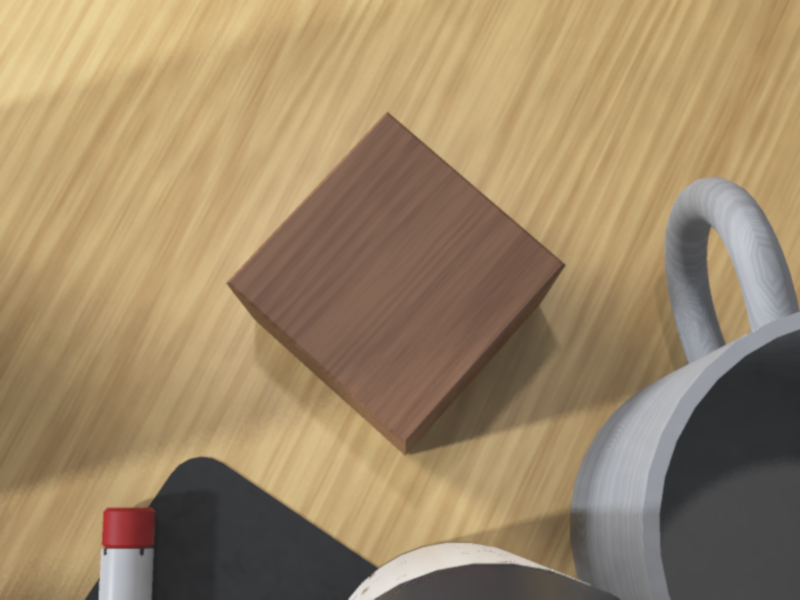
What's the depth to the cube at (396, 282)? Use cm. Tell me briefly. Its depth is about 26.1 cm.
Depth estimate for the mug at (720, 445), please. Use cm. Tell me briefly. It's 30.3 cm away.
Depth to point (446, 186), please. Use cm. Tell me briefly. Somewhere near 26.5 cm.
